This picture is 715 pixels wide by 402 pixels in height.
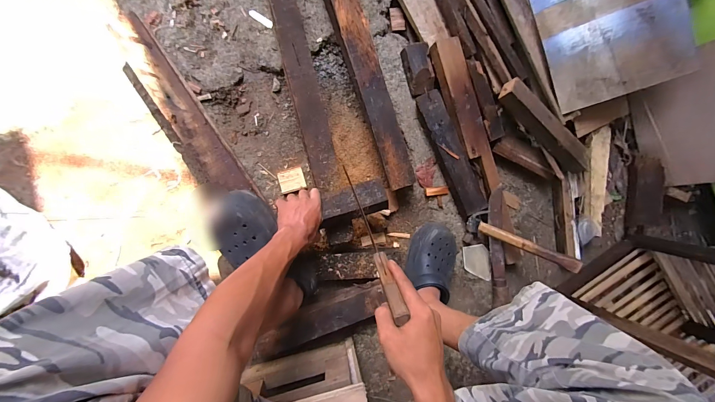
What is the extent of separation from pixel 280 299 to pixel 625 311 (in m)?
0.926

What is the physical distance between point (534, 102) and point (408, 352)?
62.5 cm

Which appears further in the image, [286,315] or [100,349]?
[286,315]

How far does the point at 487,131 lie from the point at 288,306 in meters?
0.598

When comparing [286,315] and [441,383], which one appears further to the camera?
[286,315]

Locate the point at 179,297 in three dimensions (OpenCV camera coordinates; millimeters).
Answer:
(-213, 116, 368)

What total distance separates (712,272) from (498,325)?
1.978 feet

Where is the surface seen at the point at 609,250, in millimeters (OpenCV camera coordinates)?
(665, 132, 812)

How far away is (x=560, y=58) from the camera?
0.727 m

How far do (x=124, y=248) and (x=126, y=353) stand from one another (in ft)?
1.760

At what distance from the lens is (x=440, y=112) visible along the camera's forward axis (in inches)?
29.16

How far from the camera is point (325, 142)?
671 millimetres

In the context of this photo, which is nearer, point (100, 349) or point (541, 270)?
point (100, 349)

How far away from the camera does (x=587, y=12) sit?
0.703 metres

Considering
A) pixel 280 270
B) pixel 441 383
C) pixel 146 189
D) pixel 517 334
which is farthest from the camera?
pixel 146 189

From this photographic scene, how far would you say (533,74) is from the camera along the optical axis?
29.56 inches

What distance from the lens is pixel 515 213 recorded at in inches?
32.17

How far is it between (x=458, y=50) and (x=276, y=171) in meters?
0.527

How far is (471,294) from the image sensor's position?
0.803 meters

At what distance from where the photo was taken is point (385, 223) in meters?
0.740

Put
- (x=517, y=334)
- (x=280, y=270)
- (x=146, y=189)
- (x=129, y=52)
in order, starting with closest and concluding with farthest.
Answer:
(x=280, y=270), (x=517, y=334), (x=129, y=52), (x=146, y=189)

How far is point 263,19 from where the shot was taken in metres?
0.732

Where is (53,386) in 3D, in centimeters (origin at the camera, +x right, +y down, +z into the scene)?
(-22.0, 13.4, 22.3)
